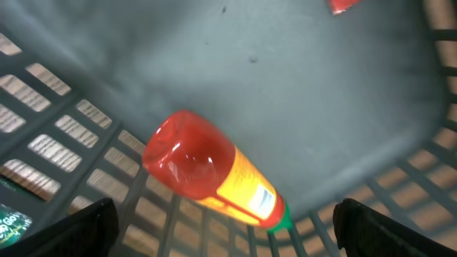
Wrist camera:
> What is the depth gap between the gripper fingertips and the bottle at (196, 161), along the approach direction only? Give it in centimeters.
About 6.7 cm.
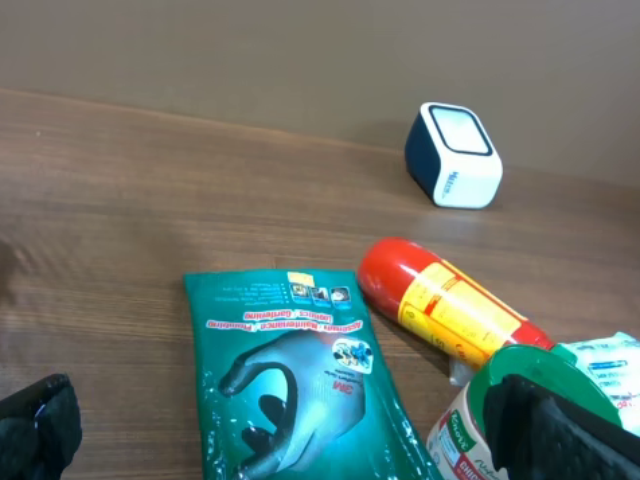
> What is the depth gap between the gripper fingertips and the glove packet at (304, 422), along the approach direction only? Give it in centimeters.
About 10.6 cm.
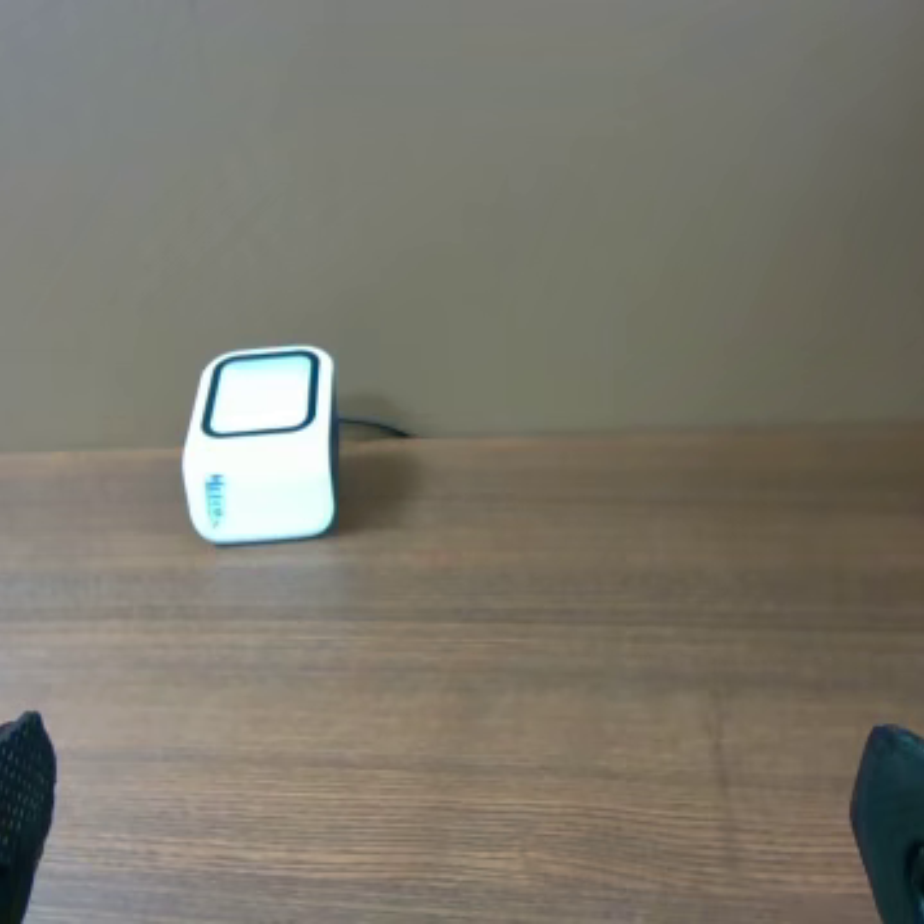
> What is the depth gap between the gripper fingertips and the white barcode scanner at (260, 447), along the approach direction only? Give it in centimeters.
About 38.7 cm.
